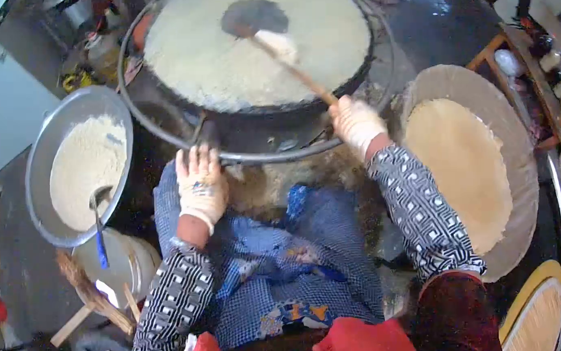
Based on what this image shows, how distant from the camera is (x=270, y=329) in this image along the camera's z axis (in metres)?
0.321

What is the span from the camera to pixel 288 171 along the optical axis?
101.8 centimetres

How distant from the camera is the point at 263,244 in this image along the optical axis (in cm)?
55.2

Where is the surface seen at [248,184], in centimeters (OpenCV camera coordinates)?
(-12.8, 3.5, 98.5)

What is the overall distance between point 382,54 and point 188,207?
1241 millimetres

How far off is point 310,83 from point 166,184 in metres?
0.382

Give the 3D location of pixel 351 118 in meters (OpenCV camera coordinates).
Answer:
(0.125, -0.101, 0.423)

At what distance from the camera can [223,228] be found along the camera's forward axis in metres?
0.558

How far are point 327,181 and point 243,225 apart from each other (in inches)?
20.41

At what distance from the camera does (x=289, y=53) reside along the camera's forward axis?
497mm

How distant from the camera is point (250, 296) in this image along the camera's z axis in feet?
1.296

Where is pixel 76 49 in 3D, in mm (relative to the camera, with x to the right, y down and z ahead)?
(-1005, -627, 800)

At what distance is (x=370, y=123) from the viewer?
0.408m

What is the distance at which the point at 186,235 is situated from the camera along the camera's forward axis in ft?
1.240

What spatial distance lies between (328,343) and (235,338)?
17.8 centimetres

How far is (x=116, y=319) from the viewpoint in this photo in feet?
1.561
